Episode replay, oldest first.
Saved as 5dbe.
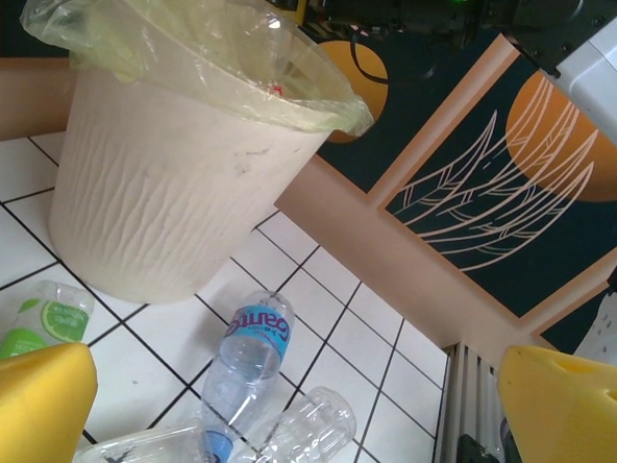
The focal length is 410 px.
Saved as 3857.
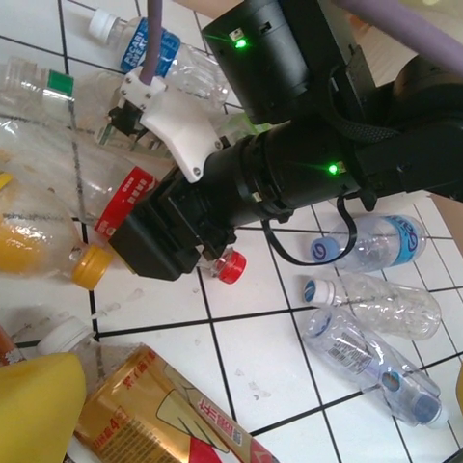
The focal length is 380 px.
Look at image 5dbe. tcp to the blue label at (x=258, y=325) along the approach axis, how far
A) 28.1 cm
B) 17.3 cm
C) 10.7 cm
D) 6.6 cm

A

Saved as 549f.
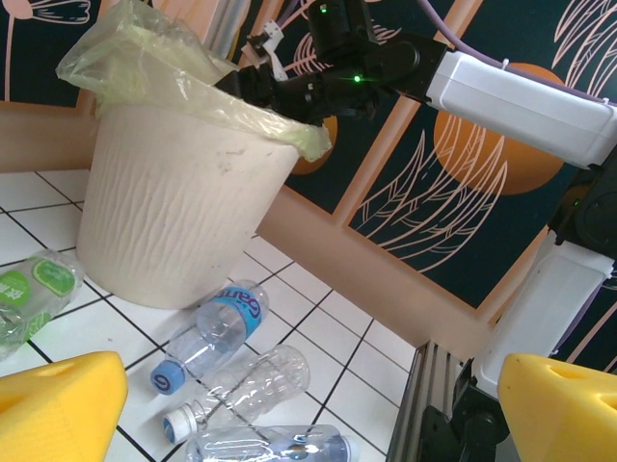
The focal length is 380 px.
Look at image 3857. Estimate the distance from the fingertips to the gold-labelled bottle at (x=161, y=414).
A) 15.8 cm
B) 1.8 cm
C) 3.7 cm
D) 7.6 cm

A

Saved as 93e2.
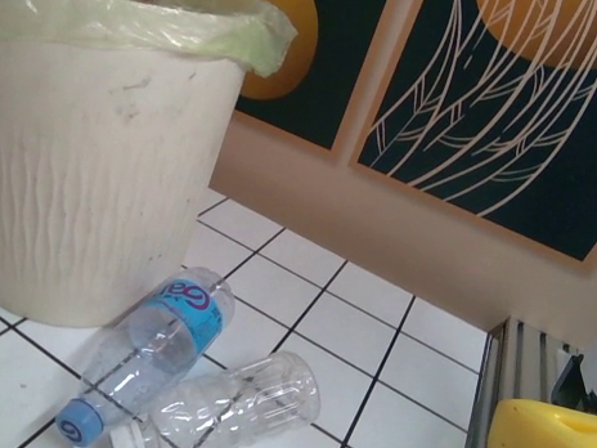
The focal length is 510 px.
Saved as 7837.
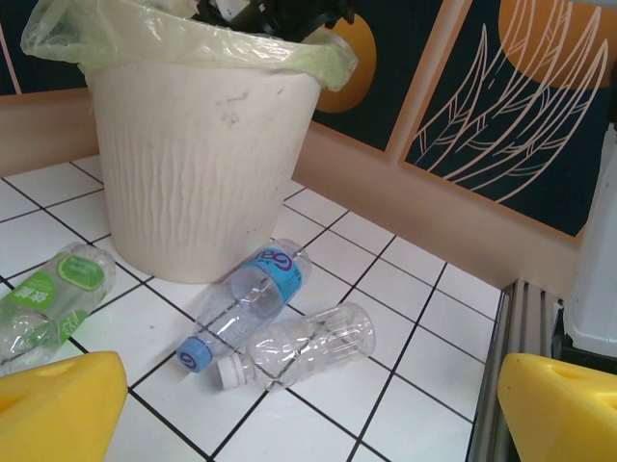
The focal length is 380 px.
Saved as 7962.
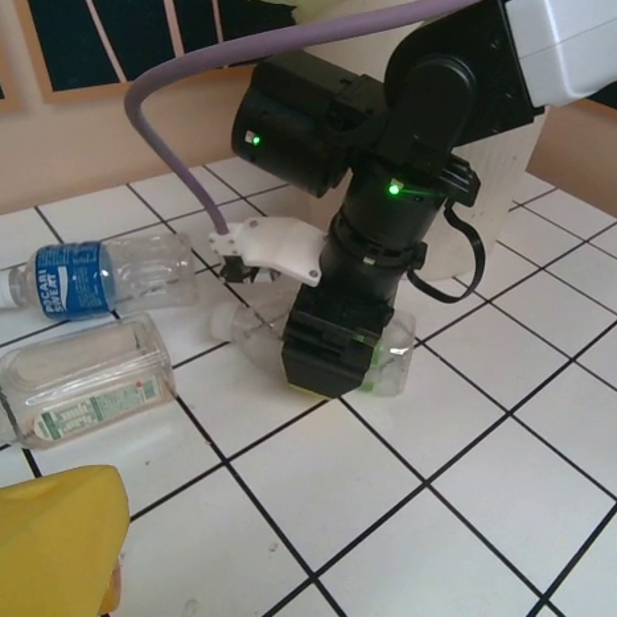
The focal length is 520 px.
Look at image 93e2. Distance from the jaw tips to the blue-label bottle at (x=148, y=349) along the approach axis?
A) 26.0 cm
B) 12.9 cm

A

